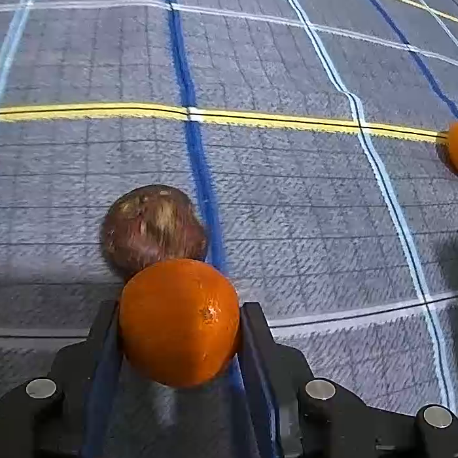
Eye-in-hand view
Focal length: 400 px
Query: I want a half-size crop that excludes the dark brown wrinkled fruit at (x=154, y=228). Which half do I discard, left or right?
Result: Left
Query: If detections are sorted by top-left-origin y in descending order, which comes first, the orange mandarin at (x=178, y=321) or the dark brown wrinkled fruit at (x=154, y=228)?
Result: The orange mandarin
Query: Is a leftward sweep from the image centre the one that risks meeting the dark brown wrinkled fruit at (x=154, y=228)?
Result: Yes
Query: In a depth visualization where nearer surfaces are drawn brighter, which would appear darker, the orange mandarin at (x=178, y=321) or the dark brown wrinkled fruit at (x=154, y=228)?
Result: The dark brown wrinkled fruit
